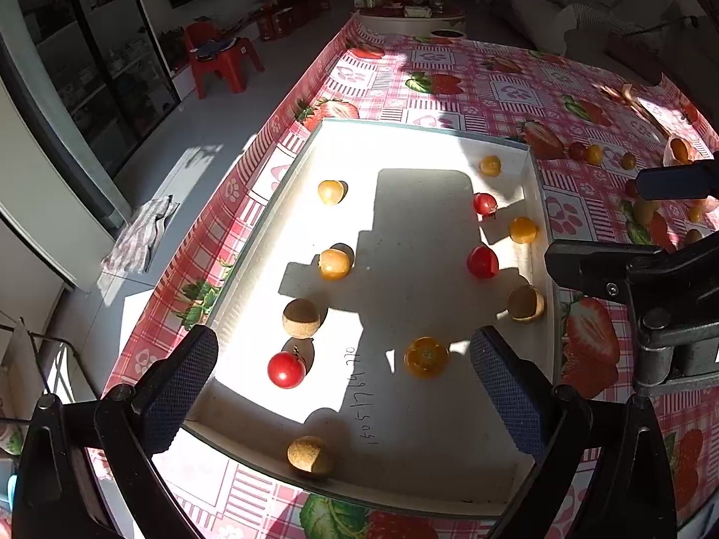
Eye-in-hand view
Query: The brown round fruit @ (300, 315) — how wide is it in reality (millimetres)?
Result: About 23 millimetres, judging by the image.
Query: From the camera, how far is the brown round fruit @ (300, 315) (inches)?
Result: 7.2 inches.
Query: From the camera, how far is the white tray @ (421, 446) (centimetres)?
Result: 14.3 centimetres, roughly.
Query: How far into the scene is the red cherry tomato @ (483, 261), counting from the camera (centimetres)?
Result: Depth: 19.2 centimetres.
